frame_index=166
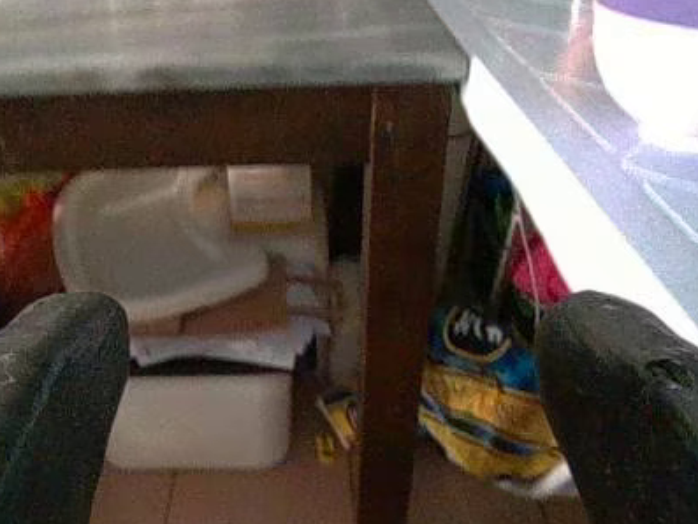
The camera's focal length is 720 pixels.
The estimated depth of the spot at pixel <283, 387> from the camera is 99 centimetres.
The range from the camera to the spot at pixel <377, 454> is 79 centimetres.
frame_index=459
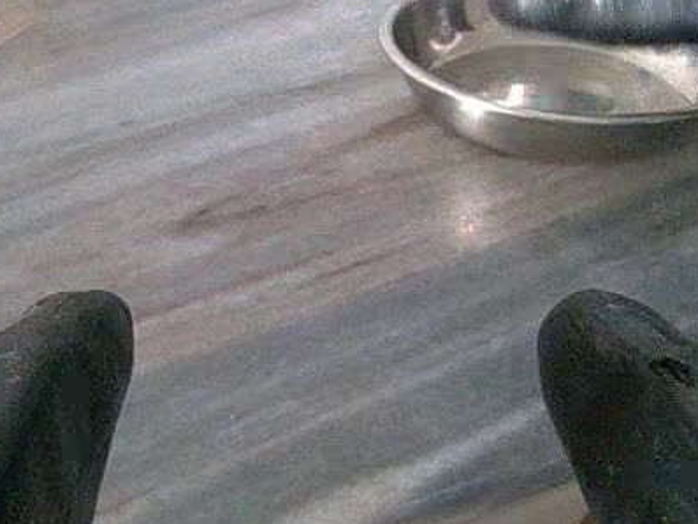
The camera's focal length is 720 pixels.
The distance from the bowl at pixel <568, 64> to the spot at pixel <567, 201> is 9 centimetres.
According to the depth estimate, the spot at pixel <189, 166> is 25 centimetres from the camera.
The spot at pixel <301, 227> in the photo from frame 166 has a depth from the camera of 113 centimetres.
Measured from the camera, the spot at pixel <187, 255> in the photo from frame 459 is 21 centimetres away.
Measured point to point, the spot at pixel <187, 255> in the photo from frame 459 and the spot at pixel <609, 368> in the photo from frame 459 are 15 centimetres apart.
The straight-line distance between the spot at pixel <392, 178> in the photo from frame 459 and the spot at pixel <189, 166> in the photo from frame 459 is 7 centimetres.
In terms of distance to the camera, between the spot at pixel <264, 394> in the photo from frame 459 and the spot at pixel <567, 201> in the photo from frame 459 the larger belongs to the spot at pixel <567, 201> in the photo from frame 459.
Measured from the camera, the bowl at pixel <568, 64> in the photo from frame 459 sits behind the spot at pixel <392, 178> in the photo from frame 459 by 6 centimetres.
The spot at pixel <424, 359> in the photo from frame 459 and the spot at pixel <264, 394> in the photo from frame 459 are 4 centimetres apart.
